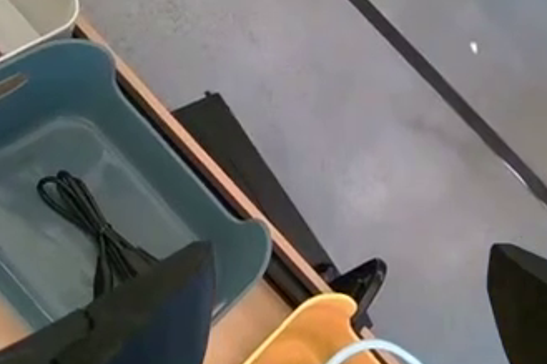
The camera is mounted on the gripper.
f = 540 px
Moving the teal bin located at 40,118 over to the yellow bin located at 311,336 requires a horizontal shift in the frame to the right.
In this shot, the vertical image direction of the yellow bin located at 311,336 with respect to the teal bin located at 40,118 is down.
